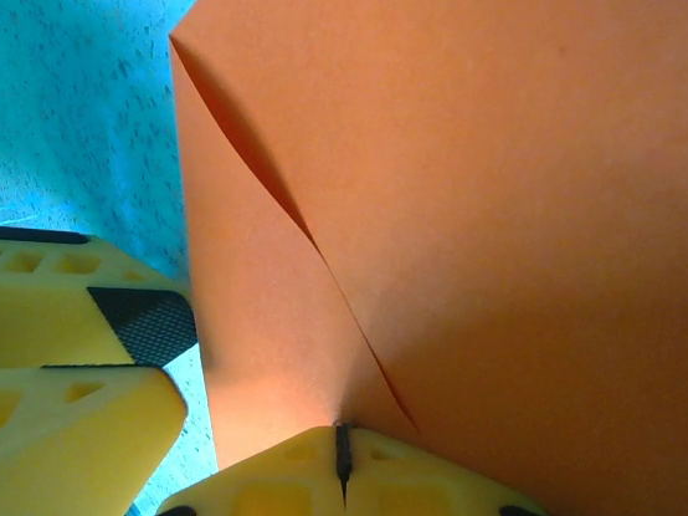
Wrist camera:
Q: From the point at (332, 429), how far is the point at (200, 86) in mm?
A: 67 millimeters
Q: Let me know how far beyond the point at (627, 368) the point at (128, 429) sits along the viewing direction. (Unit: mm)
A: 34 millimeters
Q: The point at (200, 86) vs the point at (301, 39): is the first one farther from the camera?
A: Yes
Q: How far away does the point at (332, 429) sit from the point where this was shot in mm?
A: 87 millimeters
